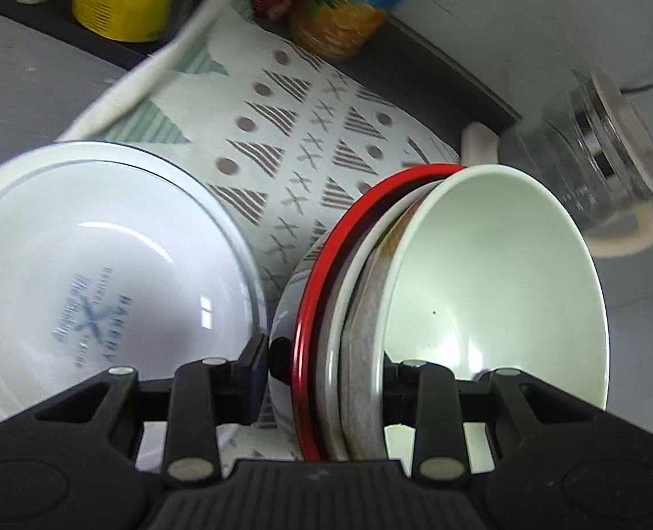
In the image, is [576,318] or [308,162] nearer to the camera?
[576,318]

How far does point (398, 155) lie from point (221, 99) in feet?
0.582

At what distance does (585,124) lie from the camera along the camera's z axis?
323 millimetres

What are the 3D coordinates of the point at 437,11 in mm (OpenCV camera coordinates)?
(124, -276, 399)

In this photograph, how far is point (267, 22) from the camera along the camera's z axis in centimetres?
37.2

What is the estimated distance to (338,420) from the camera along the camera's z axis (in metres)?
0.116

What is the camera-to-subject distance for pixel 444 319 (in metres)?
0.210

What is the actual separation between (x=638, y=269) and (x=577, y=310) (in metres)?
0.825

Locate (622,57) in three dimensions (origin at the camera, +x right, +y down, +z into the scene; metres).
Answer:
(0.354, -0.238, 0.374)

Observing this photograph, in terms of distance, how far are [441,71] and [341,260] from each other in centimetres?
40.9

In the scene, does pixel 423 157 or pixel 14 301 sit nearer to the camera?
pixel 14 301

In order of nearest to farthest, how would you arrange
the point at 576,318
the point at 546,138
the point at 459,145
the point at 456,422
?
the point at 456,422 < the point at 576,318 < the point at 546,138 < the point at 459,145

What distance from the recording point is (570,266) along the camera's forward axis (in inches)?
6.87

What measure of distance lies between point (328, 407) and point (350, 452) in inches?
0.57

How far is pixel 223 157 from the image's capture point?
308 mm

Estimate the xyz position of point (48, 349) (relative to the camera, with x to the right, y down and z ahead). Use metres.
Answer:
(-0.155, 0.050, 0.202)

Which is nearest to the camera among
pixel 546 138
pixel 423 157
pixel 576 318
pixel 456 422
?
pixel 456 422

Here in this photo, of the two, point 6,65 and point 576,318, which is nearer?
point 576,318

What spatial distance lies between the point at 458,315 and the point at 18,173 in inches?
9.81

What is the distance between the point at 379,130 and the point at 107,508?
400mm

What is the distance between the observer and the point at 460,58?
451 millimetres

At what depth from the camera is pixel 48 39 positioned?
0.840 ft

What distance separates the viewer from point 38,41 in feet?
0.823
